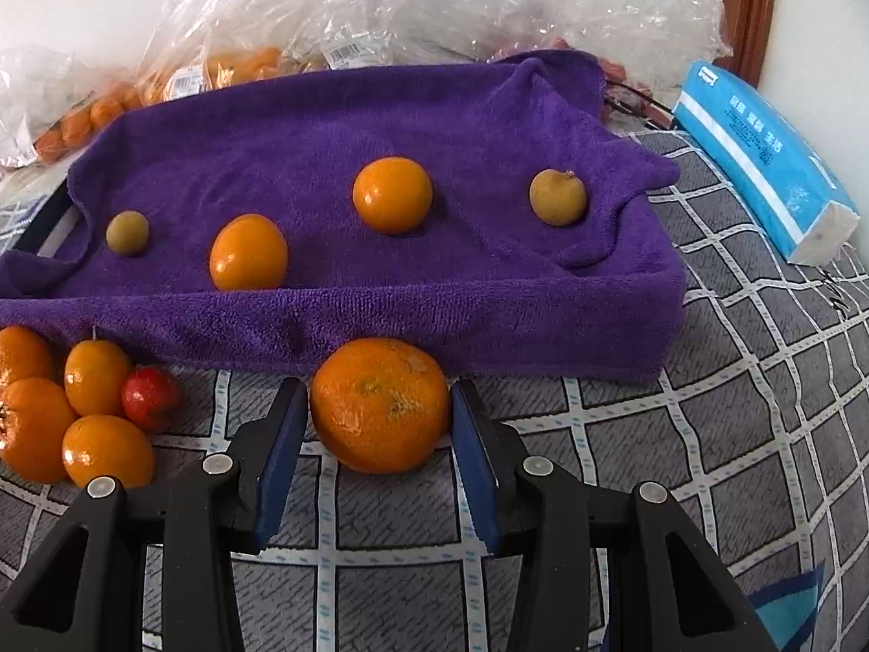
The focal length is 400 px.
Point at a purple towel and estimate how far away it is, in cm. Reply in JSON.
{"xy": [306, 158], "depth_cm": 22.9}
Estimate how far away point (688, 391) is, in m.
0.115
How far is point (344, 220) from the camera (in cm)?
18.7
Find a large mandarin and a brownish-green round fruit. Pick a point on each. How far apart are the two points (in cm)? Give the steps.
Large mandarin: at (380, 404), depth: about 10.2 cm
Brownish-green round fruit: at (127, 232), depth: about 17.7 cm
Gap in the image plane: about 14.4 cm
Depth gap = 17.7 - 10.2 = 7.5 cm
Distance = sqrt(gap in the image plane^2 + depth gap^2) = sqrt(14.4^2 + 7.5^2) = 16.2 cm
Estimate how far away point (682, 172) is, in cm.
19.5
